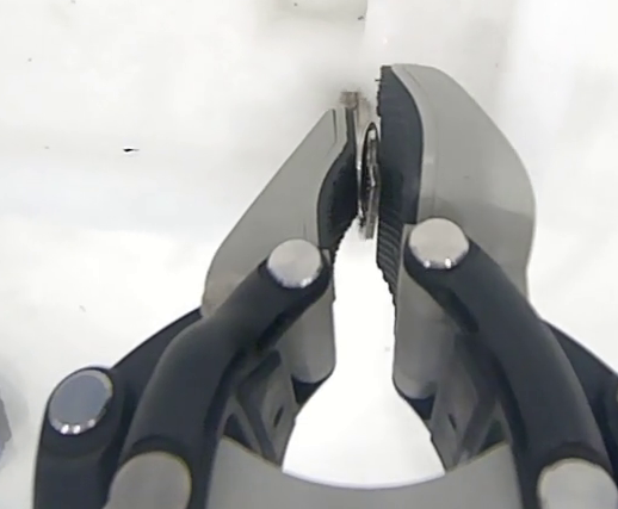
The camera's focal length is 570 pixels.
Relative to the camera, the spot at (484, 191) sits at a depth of 8.7 centimetres.
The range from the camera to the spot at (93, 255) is 24.2 centimetres.
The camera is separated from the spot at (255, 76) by 14.1 centimetres.
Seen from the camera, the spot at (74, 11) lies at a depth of 13.7 centimetres.
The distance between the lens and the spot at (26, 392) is 31.6 centimetres.
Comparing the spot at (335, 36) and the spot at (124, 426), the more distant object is the spot at (335, 36).
